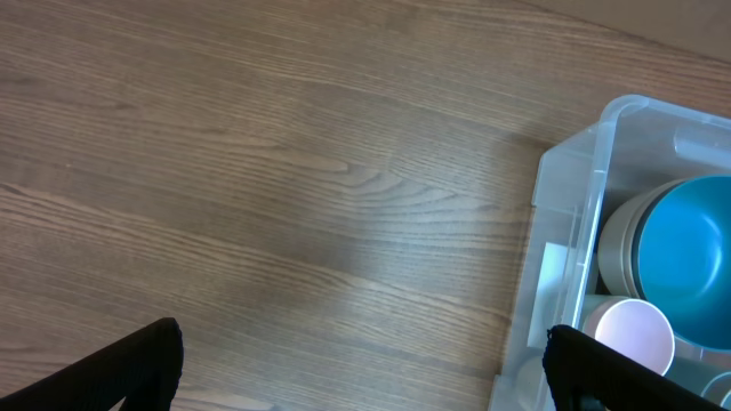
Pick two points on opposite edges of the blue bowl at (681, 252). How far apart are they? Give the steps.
True span ≈ 15.9 cm
Edge pixels: (682, 184), (682, 337)
Span in the image = 337 - 184 = 153 px
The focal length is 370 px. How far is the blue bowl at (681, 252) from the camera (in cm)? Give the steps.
Distance from the camera = focal length · true span / span in the image = 370 · 15.9 / 153 = 38.5 cm
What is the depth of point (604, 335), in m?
0.331
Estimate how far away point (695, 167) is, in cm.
37.4
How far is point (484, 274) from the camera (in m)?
0.438
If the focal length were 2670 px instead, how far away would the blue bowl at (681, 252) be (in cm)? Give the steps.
Distance from the camera = focal length · true span / span in the image = 2670 · 15.9 / 153 = 277.5 cm
